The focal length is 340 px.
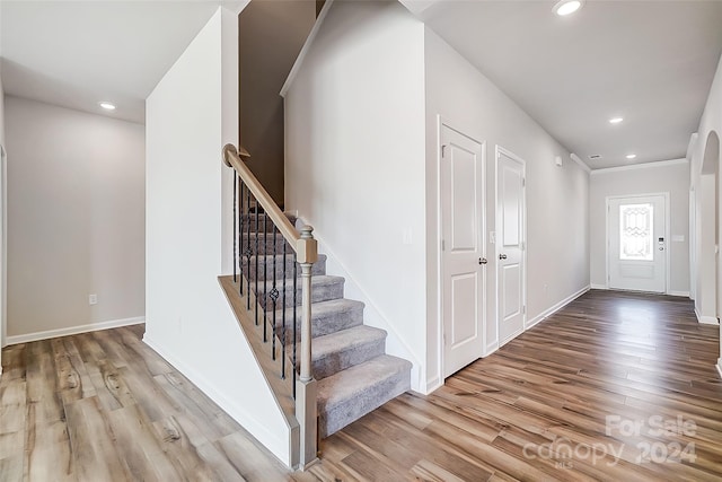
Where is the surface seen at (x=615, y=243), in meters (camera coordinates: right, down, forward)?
(5.56, 0.05, 7.35)

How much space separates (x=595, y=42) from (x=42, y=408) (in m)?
4.89

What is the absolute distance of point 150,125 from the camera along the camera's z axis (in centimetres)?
353

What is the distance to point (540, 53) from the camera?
2.89m

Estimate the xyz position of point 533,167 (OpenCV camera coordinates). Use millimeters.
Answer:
(2228, -950, 4355)

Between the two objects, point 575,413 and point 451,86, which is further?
point 451,86

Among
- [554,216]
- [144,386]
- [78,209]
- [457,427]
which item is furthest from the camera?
[554,216]

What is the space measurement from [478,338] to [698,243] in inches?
162

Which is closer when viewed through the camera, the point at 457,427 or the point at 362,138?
the point at 457,427

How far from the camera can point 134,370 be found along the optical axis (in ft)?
9.47

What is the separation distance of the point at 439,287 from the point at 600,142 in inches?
190

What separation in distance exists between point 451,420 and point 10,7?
3975 millimetres

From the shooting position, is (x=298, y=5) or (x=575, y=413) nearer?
(x=575, y=413)

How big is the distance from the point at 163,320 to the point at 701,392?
4.51m

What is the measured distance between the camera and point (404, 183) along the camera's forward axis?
8.52ft

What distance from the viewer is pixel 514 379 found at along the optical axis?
2.71 meters

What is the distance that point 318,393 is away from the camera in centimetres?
207

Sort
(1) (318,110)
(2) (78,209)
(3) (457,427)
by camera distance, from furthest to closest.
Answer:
(2) (78,209) > (1) (318,110) > (3) (457,427)

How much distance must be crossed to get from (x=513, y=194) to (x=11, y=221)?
5486 mm

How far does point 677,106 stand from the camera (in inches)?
157

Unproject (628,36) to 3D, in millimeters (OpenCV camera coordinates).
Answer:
(2104, -1603, 2641)

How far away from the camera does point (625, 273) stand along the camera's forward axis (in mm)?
7207

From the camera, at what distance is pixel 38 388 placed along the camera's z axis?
2.55 metres
